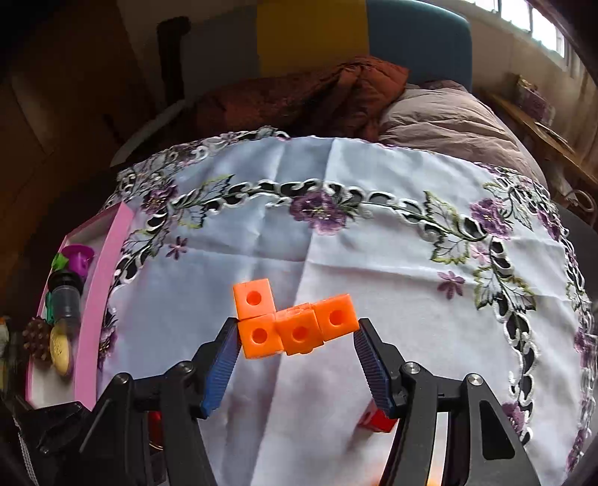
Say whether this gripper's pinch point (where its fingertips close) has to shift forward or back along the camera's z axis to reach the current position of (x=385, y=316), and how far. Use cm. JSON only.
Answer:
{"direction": "forward", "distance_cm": 3.4}

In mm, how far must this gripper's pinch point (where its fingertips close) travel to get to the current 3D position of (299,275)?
64

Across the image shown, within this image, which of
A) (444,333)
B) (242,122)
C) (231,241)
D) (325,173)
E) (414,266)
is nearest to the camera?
(444,333)

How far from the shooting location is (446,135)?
31.4cm

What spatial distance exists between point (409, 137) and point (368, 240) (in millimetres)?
307

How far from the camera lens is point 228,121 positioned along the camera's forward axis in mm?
460

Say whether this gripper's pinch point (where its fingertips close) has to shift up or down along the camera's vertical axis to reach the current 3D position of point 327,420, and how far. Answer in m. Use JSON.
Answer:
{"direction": "down", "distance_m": 0.070}

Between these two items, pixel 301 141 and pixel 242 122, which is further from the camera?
pixel 242 122

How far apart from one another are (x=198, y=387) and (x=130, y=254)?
0.241 metres

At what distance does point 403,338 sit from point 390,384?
9.6cm

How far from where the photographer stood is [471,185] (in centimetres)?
22.5

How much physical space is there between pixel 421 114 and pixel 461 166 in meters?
0.207

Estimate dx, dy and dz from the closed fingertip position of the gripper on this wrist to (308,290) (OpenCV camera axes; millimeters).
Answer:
(7, -14, 51)

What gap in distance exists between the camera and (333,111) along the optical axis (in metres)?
0.432

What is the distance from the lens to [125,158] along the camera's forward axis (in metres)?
0.551

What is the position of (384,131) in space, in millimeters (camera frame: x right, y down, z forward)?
(186, -278, 408)

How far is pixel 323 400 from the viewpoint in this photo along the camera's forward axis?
0.444 ft

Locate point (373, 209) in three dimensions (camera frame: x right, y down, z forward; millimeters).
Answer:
(76, -52, 218)

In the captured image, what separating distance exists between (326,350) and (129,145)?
85.7 centimetres

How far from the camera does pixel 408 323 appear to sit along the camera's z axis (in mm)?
157

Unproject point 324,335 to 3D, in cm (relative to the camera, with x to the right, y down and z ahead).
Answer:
(1.3, 3.4, 10.3)

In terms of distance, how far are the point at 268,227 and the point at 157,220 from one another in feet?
0.523

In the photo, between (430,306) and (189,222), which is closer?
(430,306)

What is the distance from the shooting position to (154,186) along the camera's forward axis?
295mm

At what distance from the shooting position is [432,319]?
0.155 m

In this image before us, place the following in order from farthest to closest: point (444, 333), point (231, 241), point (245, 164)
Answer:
point (245, 164), point (231, 241), point (444, 333)

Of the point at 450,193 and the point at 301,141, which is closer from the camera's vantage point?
the point at 450,193
